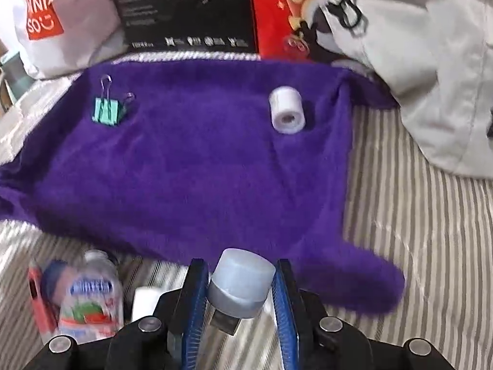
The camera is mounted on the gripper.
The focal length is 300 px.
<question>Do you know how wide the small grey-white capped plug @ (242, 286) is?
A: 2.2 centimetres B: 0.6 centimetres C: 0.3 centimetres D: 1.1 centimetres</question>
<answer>A</answer>
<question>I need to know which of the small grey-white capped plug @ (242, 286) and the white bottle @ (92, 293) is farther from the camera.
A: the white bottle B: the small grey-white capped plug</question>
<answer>A</answer>
